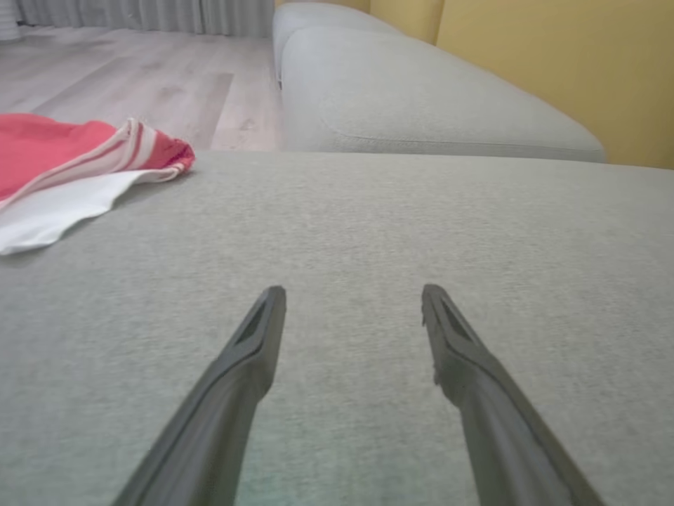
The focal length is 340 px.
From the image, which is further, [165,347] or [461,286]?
[461,286]

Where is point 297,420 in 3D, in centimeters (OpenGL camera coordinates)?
(-1.5, -6.5, -13.1)

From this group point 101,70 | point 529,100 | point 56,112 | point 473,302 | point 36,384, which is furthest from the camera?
point 101,70

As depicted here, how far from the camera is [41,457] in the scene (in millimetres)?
116

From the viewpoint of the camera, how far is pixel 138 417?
12.9cm

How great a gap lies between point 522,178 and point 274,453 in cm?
32.5

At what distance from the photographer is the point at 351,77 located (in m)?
0.689

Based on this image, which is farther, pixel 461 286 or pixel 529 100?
pixel 529 100

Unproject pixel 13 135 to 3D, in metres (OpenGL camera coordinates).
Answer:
(-0.282, 0.102, -0.302)

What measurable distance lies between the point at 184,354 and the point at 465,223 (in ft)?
0.645

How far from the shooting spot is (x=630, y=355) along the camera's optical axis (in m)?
0.164

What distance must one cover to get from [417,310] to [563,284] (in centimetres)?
9.9

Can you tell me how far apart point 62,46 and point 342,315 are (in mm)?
3181

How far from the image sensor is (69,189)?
0.231 metres

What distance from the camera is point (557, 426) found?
0.135m

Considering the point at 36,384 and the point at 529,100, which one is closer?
the point at 36,384

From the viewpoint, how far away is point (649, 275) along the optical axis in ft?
0.702

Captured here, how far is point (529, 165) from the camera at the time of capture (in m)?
0.362

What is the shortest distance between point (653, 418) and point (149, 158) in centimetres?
33.9

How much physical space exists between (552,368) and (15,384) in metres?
0.234

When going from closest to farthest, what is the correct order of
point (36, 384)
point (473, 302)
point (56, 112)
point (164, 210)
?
point (36, 384)
point (473, 302)
point (164, 210)
point (56, 112)

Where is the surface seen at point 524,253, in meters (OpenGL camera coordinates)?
(0.125, 0.000, -0.221)

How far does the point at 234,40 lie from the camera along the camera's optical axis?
117.84 inches
